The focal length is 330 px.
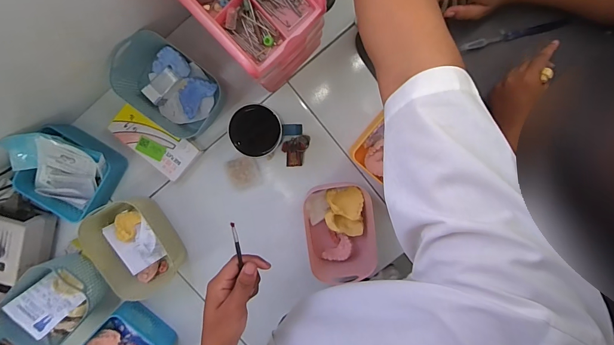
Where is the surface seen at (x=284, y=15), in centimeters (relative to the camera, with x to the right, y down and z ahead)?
(-2.9, -20.2, 42.8)

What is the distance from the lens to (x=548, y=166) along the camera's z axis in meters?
0.86

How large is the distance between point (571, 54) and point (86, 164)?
972 mm

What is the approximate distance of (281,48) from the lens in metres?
0.42

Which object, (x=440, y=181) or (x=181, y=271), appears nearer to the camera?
(x=440, y=181)

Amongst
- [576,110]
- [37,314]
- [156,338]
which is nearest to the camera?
[37,314]

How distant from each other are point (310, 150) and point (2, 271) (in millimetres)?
578

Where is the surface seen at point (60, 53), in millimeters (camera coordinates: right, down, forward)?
(-407, -197, 550)

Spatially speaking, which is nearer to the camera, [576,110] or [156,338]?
[156,338]

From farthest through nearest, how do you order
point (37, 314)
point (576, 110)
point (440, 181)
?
point (576, 110), point (37, 314), point (440, 181)

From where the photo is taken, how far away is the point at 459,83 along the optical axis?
29.1cm

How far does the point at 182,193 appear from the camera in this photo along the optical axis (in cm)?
63.9

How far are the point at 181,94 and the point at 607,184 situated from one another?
2.973 ft

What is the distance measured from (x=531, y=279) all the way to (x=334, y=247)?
17.66 inches

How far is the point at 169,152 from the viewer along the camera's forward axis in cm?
59.7

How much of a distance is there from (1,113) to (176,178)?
315 mm

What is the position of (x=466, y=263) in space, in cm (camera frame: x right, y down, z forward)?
(11.4, 6.5, 23.8)

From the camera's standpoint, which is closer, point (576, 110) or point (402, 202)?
point (402, 202)

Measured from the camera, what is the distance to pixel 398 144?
312 millimetres

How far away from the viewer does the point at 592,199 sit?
77.5 cm

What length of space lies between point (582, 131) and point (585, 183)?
0.428ft

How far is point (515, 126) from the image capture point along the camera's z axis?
1.778 feet

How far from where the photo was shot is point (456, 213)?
0.26 metres
